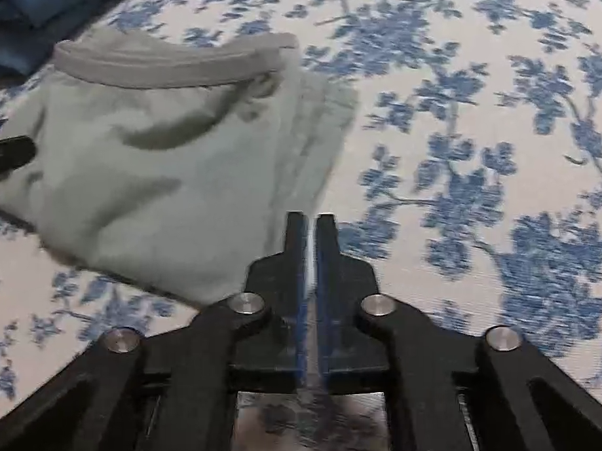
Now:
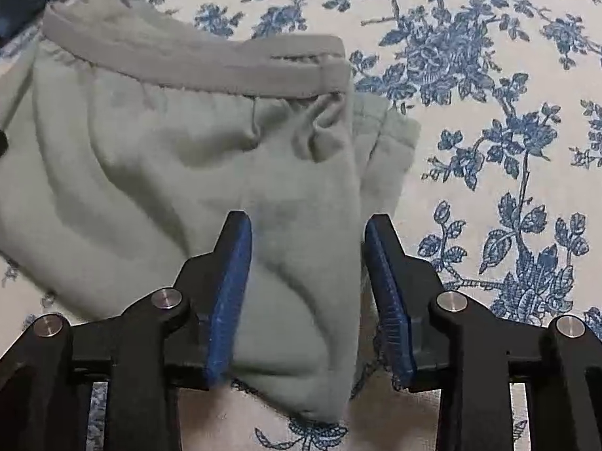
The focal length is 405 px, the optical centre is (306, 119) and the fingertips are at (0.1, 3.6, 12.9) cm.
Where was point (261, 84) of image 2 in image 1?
[212, 75]
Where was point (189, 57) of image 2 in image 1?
[161, 63]
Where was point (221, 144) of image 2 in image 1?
[190, 125]
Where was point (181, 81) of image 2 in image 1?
[155, 83]
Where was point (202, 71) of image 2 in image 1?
[169, 73]
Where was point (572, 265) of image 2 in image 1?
[501, 183]
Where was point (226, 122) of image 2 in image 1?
[191, 108]
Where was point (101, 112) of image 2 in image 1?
[103, 116]
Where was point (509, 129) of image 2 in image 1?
[438, 86]
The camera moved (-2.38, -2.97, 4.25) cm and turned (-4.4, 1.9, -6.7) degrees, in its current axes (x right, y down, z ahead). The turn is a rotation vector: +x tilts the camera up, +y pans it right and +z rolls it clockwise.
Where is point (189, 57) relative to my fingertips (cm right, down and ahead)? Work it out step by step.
In image 1: (161, 63)
Lens distortion: small
Without the rotation = (161, 63) rotated by (4.4, -1.9, 6.7) degrees = (153, 12)
Parallax in y = 12 − 57 = -45 px
Pixels from centre = 12 − 119 = -107 px
Depth = (focal length × move down − pixels from centre × move ahead) / parallax = (405 × (-2.97) − (-107) × 4.25) / (-45) = (-1202.85 − (-454.75)) / (-45) = -748.1 / (-45) = 16.6 cm
Right of the camera ≈ -5.0 cm
Down from the camera ≈ -2.6 cm
From the fingertips = (right, down, depth) − fingertips = (-5.0, -2.6, 16.6) − (0.1, 3.6, 12.9) = (-5.1, -6.2, 3.7) cm
Would the fingertips close on that exact spot? no
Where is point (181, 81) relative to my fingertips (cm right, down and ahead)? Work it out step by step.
In image 1: (155, 83)
Lens distortion: small
Without the rotation = (155, 83) rotated by (4.4, -1.9, 6.7) degrees = (145, 32)
Parallax in y = 32 − 81 = -49 px
Pixels from centre = 32 − 119 = -87 px
Depth = (focal length × move down − pixels from centre × move ahead) / parallax = (405 × (-2.97) − (-87) × 4.25) / (-49) = (-1202.85 − (-369.75)) / (-49) = -833.1 / (-49) = 17.0 cm
Right of the camera ≈ -5.4 cm
Down from the camera ≈ -1.6 cm
From the fingertips = (right, down, depth) − fingertips = (-5.4, -1.6, 17.0) − (0.1, 3.6, 12.9) = (-5.5, -5.2, 4.1) cm
Would the fingertips close on that exact spot? no
